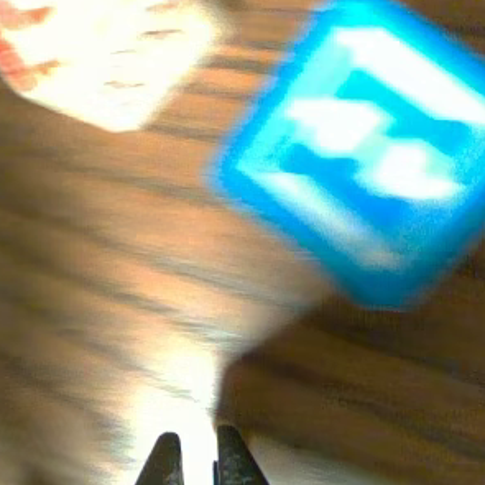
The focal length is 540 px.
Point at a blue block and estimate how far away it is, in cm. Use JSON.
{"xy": [380, 152], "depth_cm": 6.6}
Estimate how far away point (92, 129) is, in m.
0.114
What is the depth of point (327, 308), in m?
0.099
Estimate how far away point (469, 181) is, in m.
0.063
